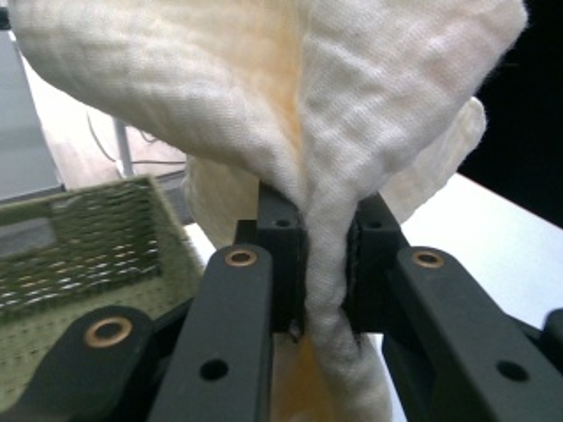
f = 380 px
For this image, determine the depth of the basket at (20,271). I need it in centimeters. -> About 33.9 centimeters
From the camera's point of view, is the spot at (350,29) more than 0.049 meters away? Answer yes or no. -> Yes
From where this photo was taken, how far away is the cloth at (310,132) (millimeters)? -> About 95 millimeters
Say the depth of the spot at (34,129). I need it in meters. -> About 1.408 meters
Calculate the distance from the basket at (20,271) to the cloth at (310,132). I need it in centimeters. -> About 35.0 centimeters
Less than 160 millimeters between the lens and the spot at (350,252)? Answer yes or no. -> Yes
